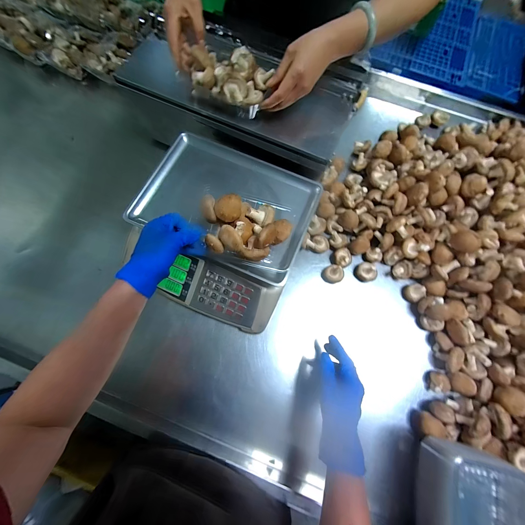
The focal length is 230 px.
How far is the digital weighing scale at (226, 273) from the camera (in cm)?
48.3
